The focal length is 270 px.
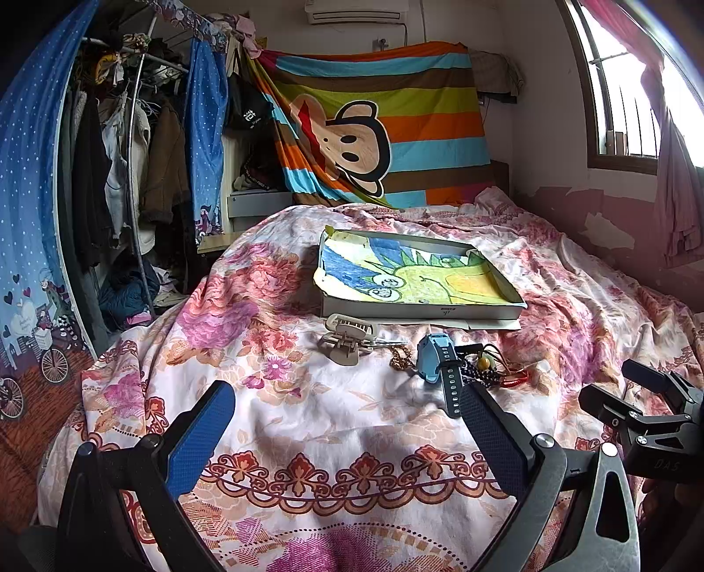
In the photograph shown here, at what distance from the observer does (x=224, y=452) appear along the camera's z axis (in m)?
0.184

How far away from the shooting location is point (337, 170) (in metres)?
1.491

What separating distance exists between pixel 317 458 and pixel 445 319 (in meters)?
0.294

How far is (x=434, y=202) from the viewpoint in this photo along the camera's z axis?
1.658 meters

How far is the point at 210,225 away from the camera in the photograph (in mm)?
1206

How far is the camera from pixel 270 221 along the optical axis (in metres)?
0.795

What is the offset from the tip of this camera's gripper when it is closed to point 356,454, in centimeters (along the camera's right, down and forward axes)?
(0.7, 7.4, 4.8)

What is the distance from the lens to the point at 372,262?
520 mm

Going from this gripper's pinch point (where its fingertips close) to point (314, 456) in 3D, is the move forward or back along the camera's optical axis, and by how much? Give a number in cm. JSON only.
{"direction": "forward", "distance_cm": 5.0}

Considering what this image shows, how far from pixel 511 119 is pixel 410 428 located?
93.52 inches

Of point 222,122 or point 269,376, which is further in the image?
point 222,122

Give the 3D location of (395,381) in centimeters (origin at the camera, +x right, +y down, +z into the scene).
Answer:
(5.4, 8.3, 29.1)

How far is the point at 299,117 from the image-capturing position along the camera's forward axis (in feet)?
4.437

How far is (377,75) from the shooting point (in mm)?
1284

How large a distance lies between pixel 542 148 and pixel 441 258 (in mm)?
1587

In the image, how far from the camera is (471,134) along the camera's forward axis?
1.454 m

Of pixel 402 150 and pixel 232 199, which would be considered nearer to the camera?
pixel 232 199

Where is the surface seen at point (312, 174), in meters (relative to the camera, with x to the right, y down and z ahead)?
(-0.191, -0.723, 1.347)

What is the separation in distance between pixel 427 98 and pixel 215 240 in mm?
1618

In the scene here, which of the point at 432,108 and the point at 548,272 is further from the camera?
the point at 432,108

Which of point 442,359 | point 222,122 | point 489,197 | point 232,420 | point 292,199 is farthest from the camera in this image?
point 489,197

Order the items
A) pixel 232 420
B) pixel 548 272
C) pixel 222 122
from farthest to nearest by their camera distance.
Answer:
pixel 222 122 > pixel 548 272 > pixel 232 420

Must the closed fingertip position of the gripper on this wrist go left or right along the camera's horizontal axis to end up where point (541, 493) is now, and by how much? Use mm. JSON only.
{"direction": "right", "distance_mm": 49}

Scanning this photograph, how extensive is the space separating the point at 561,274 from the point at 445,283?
0.552 metres

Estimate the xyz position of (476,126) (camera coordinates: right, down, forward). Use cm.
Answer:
(90.1, -126.0, 143.0)

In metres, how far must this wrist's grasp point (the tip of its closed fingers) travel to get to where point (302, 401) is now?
0.136

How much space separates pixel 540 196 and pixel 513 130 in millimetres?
675
